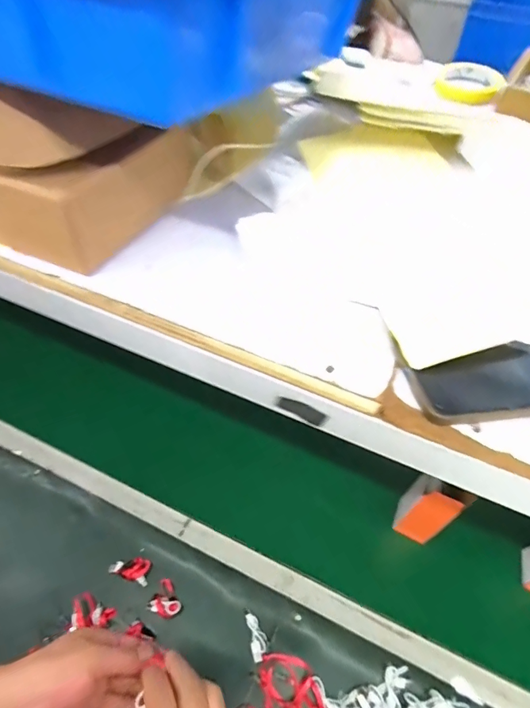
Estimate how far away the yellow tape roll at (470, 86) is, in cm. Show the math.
Endpoints: (436, 76), (500, 90)
Physical span ≈ 9.4 cm
Apparent span = √((500 − 436)² + (90 − 76)²) = 66 px
Focal length ≈ 410 px
Depth = focal length × physical span / apparent span = 410 × 9.4 / 66 = 58.4 cm
